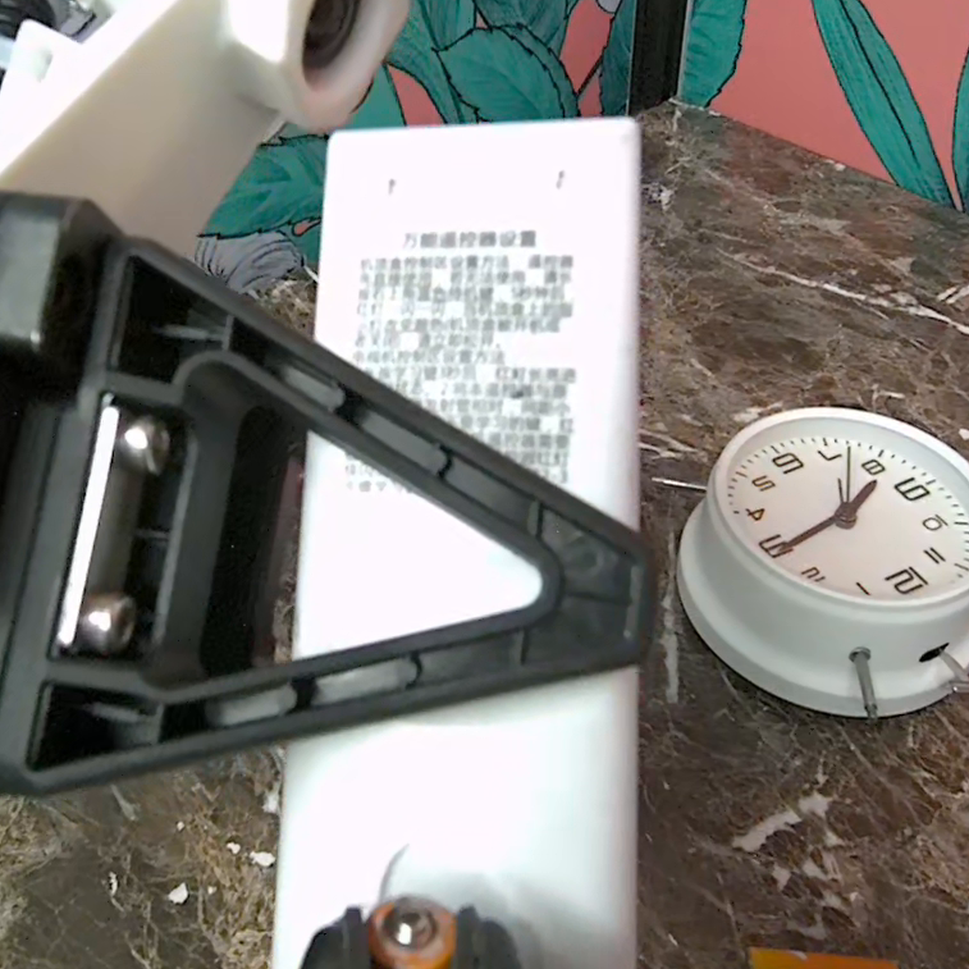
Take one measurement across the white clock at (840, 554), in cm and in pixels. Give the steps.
Real span ≈ 11.9 cm
Edge pixels: (805, 707), (874, 414)
Apparent span = sqrt((874 - 805)^2 + (707 - 414)^2) = 301 px
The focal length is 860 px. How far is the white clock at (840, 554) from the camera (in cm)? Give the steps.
Distance = focal length * real span / apparent span = 860 * 11.9 / 301 = 34.0 cm
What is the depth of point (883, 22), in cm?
57.4
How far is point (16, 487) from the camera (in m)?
0.10
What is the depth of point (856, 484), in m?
0.34
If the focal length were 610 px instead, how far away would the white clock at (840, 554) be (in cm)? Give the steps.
Distance = focal length * real span / apparent span = 610 * 11.9 / 301 = 24.1 cm
